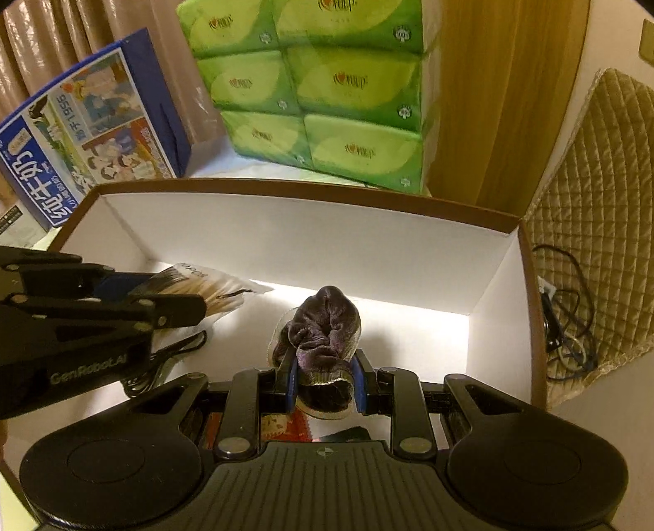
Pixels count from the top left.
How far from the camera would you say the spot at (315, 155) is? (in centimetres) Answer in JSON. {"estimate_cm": 34.6}
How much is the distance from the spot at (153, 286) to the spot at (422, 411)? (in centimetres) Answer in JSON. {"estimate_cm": 16.0}
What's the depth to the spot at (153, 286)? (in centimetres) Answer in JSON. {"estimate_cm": 16.3}
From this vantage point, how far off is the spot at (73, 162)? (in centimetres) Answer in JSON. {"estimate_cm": 31.2}
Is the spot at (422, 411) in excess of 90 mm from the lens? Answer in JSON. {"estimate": false}
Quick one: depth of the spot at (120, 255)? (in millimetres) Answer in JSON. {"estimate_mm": 269}
